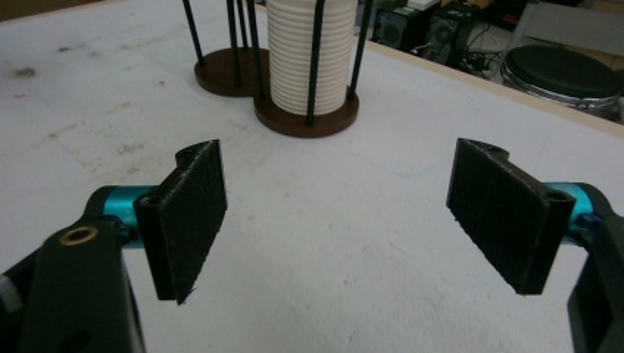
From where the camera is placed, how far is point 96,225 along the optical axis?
0.069m

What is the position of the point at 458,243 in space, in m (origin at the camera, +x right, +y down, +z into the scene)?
(0.101, 0.046, 0.219)

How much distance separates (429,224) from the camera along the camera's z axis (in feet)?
0.754

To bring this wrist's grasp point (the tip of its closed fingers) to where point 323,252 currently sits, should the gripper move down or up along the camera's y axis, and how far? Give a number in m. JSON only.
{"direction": "down", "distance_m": 0.043}

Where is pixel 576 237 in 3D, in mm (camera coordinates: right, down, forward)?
(62, 15, 75)

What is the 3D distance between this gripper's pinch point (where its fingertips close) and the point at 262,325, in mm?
105

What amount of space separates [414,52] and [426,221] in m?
1.561

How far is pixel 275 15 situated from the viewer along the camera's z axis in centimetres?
25.5

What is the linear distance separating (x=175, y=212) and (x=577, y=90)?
3.622 ft

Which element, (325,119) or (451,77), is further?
(451,77)

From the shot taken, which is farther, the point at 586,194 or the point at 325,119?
the point at 325,119

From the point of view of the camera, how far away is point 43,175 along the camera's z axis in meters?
0.248

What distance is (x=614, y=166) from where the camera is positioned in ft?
0.934

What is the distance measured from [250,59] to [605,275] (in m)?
0.383

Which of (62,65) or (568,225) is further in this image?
(62,65)

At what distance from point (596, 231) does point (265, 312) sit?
155 mm

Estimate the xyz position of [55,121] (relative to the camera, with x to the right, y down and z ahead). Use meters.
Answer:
(-0.242, -0.052, 0.299)

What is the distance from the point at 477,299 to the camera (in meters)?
0.191

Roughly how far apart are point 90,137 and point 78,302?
0.288 metres

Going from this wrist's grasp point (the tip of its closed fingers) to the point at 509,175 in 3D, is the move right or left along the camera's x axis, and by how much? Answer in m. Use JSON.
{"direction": "right", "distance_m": 0.042}

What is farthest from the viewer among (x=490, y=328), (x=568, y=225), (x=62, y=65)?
(x=62, y=65)

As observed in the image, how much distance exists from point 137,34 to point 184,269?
0.486 metres

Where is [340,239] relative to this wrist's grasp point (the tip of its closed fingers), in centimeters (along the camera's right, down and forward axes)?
(1.1, 3.6, 10.5)

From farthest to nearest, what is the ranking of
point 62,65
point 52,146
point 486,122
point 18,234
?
point 62,65, point 486,122, point 52,146, point 18,234

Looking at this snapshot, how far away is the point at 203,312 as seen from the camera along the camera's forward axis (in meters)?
0.179

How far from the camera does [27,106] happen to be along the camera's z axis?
0.314m

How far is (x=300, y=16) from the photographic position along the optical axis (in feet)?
0.795
